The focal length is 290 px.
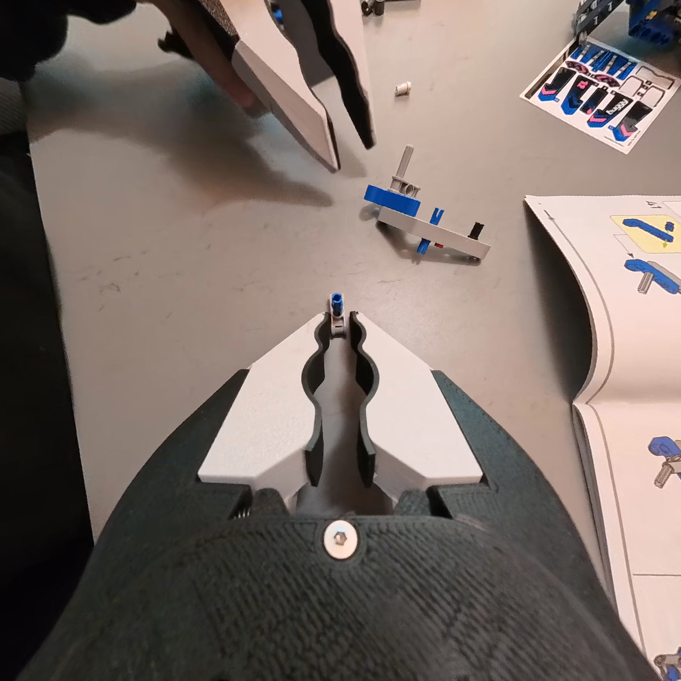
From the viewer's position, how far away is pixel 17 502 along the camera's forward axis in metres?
0.112

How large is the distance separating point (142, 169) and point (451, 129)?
0.204 m

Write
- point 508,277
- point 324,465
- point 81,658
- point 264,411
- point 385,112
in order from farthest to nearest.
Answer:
1. point 385,112
2. point 508,277
3. point 324,465
4. point 264,411
5. point 81,658

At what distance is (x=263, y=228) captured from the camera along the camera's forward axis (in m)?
0.172

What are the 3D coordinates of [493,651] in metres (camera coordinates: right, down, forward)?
(0.021, 0.042, 0.039)

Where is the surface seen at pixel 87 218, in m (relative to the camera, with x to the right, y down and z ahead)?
(-0.155, -0.075, 0.175)

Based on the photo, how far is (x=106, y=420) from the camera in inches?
5.63

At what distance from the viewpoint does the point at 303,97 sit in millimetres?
135

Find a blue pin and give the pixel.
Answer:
(336, 311)

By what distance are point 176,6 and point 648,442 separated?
289 mm

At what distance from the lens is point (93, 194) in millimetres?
180

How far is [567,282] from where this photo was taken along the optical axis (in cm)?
15.9

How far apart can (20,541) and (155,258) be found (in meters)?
0.139

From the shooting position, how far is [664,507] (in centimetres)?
12.4

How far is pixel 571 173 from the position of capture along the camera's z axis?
17.9 cm

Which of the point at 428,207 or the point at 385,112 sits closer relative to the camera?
the point at 428,207

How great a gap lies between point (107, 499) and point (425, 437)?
15.2 centimetres

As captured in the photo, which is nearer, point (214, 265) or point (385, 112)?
point (214, 265)
